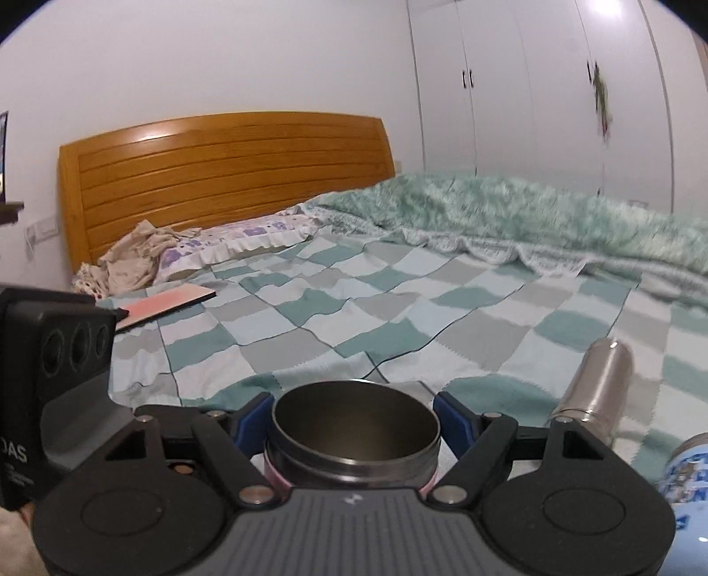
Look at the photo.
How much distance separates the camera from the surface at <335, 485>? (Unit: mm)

Looks like 96 mm.

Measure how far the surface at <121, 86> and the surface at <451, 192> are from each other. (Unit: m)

Estimated: 1.426 m.

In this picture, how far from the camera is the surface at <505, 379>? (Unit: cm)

It's about 30.4 cm away.

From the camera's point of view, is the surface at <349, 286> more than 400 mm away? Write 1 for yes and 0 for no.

1

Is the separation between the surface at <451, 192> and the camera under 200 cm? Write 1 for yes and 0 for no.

1

